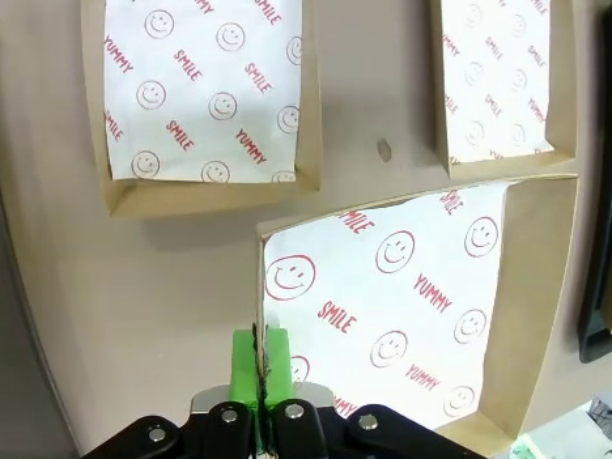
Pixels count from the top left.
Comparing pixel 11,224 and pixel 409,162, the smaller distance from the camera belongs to pixel 11,224.
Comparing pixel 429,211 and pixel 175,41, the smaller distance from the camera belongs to pixel 429,211.
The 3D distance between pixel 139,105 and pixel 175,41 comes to 2 inches.
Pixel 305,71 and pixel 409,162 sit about 4 inches from each other.
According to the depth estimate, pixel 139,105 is 11 inches from the camera.
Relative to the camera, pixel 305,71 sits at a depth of 11 inches.
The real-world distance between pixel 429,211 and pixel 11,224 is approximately 10 inches.
